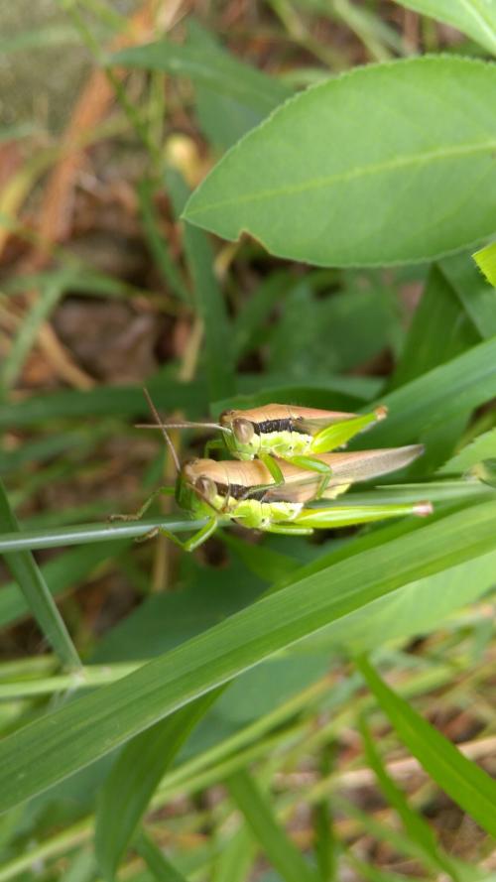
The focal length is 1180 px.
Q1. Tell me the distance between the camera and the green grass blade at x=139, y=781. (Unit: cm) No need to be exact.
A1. Around 16 centimetres.

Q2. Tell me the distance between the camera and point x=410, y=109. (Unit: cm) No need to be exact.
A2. Around 13 centimetres.

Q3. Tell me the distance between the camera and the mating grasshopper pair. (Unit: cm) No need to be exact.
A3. Around 14 centimetres.

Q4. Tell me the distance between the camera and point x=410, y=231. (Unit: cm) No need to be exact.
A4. Around 14 centimetres.

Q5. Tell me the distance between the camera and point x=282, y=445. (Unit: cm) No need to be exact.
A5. Around 14 centimetres.

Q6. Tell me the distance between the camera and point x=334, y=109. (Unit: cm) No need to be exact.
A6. Around 13 centimetres.

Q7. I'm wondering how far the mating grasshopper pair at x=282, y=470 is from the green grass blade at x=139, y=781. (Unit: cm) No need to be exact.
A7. I'd say 5 centimetres.

